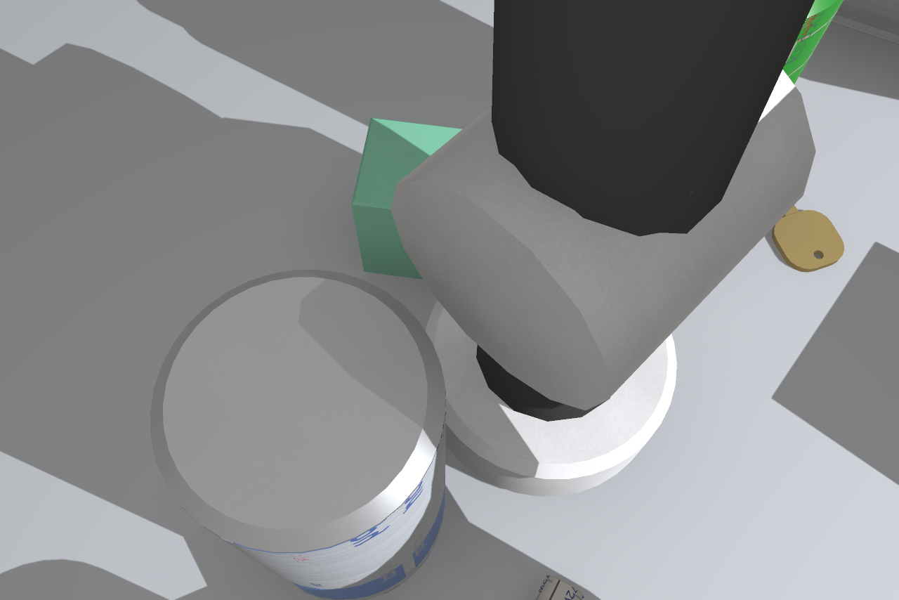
The key at (807, 240) is at a depth of 33.6 cm.
The distance separating the key at (807, 240) and the point at (626, 567) is roughly 15.2 cm.
As the crow flies, the point at (585, 372) to the can at (308, 431) is 6.1 cm.
